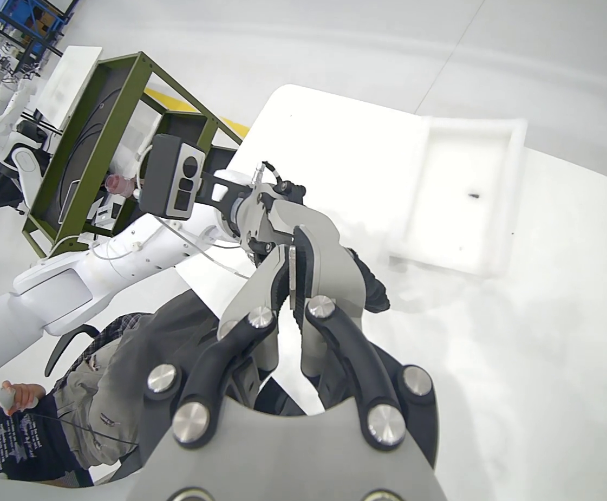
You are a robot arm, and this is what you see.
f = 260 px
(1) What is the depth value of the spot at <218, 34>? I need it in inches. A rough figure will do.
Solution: 76 in.
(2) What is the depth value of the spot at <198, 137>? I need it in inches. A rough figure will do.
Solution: 41 in.
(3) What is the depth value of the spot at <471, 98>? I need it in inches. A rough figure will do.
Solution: 42 in.
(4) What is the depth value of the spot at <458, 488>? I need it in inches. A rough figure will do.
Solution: 14 in.
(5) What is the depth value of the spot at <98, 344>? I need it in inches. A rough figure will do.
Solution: 35 in.
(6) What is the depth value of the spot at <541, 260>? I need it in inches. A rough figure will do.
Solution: 15 in.
